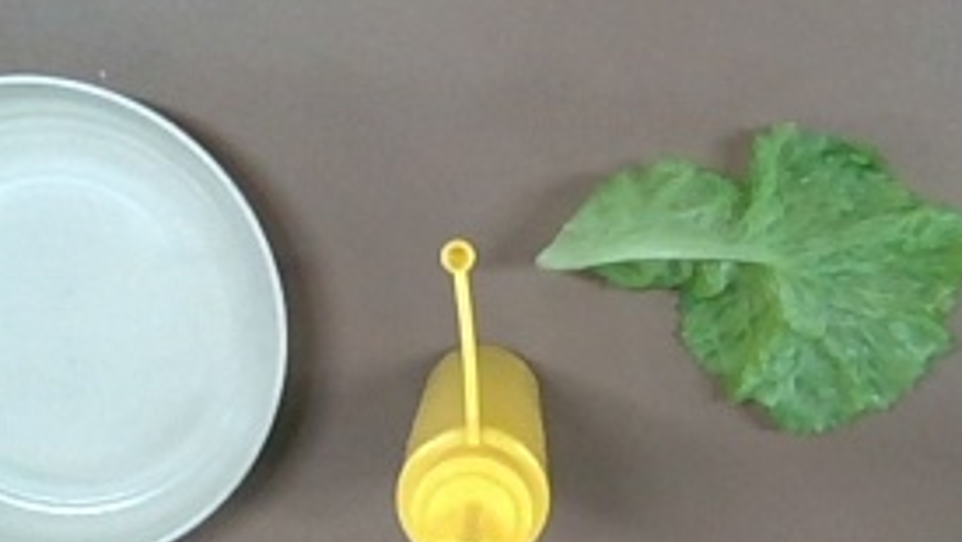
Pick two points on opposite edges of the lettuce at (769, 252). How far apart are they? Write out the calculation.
Physical size ≈ 14.2 cm
Opposite edges: (644, 165), (931, 365)
Size in pixels = √((931 - 644)² + (365 - 165)²) = 350 px
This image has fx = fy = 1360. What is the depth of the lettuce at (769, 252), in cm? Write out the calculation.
Depth = focal length × physical size / size in pixels = 1360 × 14.2 / 350 = 55.2 cm
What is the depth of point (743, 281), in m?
0.543
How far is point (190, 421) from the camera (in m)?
0.554
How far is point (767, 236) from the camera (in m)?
0.527
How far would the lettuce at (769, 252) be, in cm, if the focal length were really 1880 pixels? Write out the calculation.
Depth = focal length × physical size / size in pixels = 1880 × 14.2 / 350 = 76.3 cm
